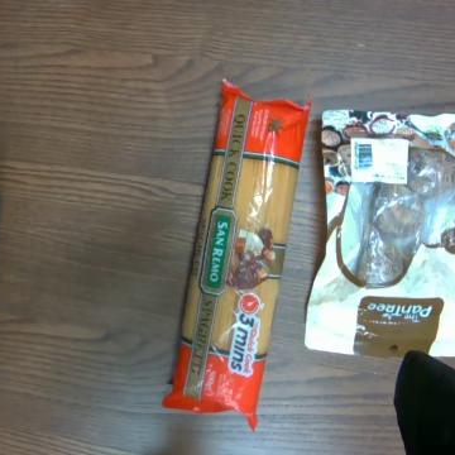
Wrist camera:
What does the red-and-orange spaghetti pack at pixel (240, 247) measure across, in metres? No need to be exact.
approx. 0.08 m
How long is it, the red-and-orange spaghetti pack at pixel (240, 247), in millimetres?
approx. 285 mm
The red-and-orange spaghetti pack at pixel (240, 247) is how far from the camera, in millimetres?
approx. 368 mm
